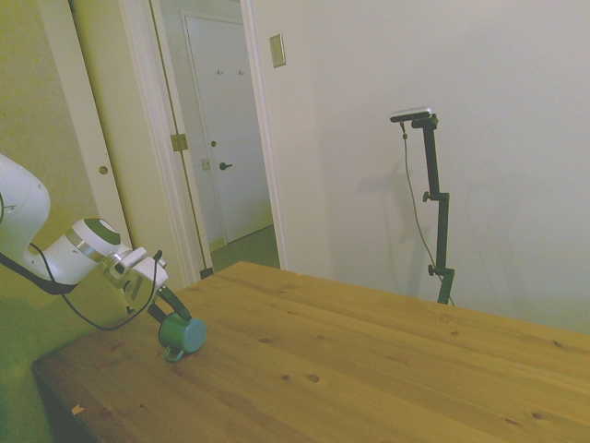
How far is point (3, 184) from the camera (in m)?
0.517
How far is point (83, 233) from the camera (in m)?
0.762
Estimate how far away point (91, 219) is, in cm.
78.8
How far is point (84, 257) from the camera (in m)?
0.763
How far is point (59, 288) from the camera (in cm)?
75.2
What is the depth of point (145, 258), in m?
0.828
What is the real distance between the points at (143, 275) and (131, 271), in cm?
3.2
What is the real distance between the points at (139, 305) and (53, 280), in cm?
22.0
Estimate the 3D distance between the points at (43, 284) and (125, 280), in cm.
16.6
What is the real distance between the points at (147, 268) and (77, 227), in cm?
16.5
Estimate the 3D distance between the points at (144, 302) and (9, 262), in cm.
31.1
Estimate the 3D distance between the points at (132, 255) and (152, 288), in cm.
8.8
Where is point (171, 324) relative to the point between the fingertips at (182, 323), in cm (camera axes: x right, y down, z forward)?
-3.8, 0.9, 2.5
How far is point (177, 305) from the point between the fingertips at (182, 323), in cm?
6.3
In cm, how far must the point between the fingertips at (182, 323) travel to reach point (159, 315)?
7.1
